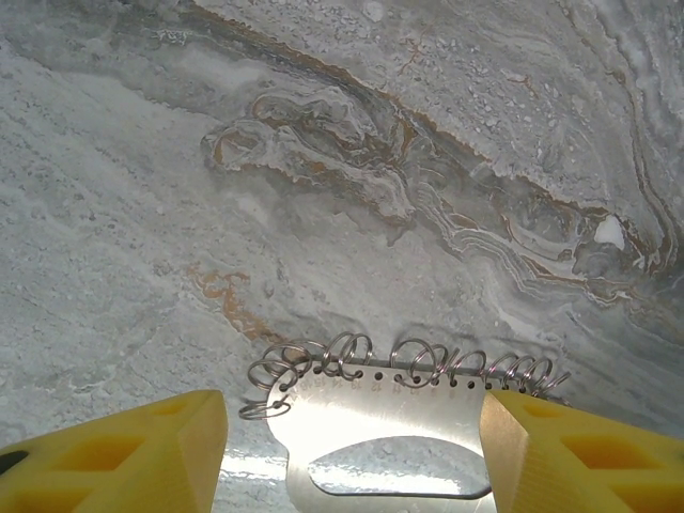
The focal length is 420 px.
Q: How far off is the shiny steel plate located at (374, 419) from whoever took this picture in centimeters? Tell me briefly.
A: The depth is 20.6 centimeters.
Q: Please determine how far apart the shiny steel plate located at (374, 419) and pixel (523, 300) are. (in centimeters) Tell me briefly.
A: Roughly 10.1 centimeters in a straight line.
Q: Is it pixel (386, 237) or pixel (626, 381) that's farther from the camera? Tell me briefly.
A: It's pixel (626, 381).
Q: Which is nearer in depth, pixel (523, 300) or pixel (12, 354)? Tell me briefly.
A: Pixel (12, 354) sits closer.
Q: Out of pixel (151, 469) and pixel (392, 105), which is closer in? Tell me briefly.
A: Pixel (151, 469) sits closer.
